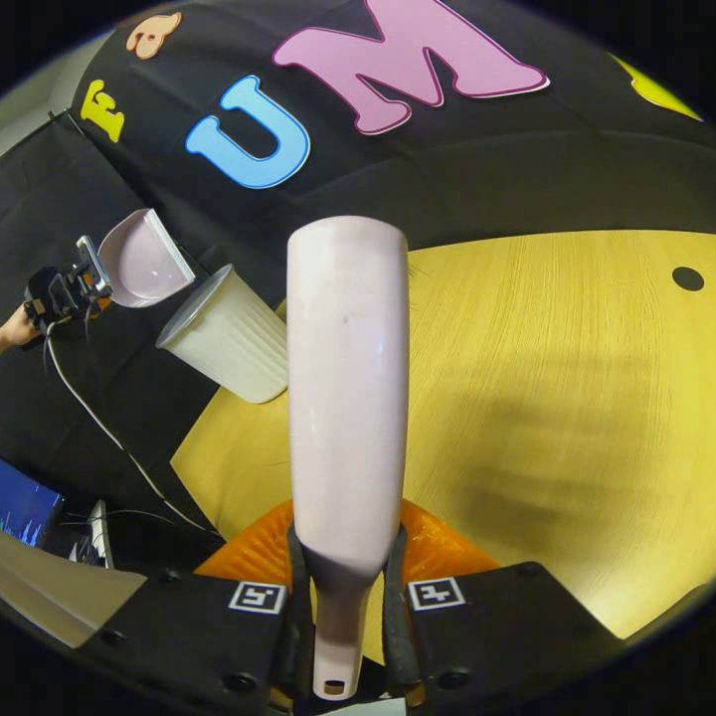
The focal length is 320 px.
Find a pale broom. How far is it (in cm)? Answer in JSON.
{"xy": [348, 398], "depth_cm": 8.7}
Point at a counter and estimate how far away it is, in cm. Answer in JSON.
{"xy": [592, 398], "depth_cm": 24.6}
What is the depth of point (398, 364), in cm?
9.0
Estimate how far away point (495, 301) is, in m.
0.420
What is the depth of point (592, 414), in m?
0.237
